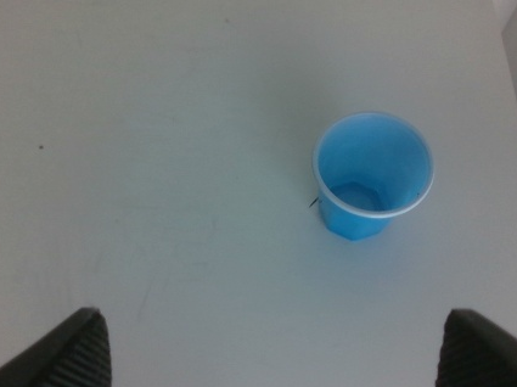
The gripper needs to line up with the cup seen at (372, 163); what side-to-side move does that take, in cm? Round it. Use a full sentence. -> The arm's lateral step to align the jaws with the cup seen at (372, 163) is 8 cm right.
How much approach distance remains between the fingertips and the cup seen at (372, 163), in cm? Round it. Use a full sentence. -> The remaining forward travel before the fingers are even with the cup seen at (372, 163) is 27 cm.
